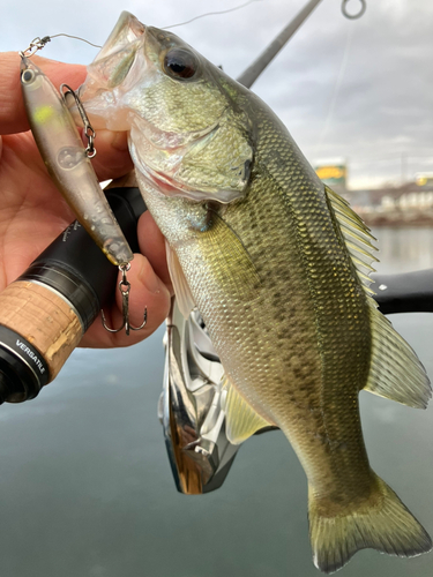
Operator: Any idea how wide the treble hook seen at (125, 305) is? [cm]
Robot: 1.5 cm.
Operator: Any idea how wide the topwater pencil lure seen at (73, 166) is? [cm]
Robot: 1.3 cm.
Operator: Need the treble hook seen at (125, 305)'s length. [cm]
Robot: 2.2 cm.
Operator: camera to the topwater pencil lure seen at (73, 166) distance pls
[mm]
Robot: 129 mm.
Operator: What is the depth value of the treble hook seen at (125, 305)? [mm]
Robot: 143 mm.
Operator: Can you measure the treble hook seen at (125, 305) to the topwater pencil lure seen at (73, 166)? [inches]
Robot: 1.7 in.
